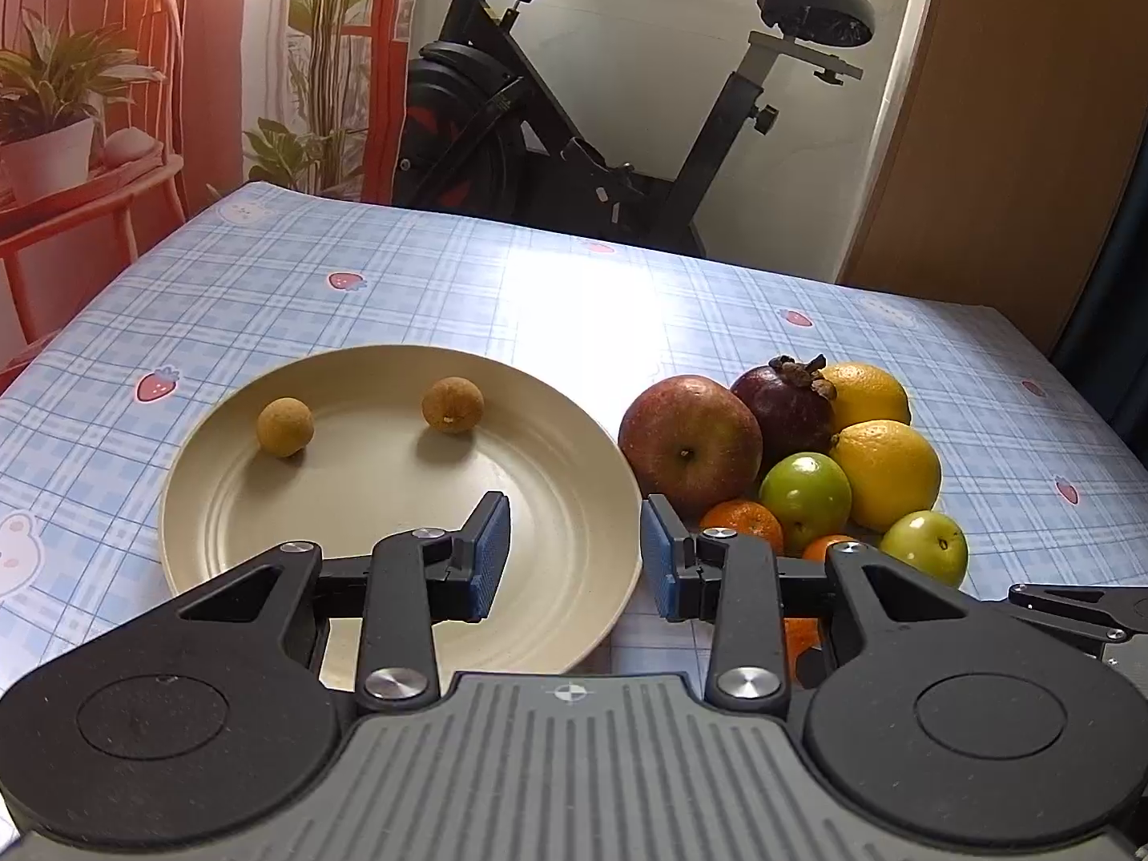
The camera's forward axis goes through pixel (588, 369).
Estimate the camera-relative 3D coordinates of the red apple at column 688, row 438. Units: centimeters. Axes: x right, y down, z forward.

[5.0, 3.1, 24.9]

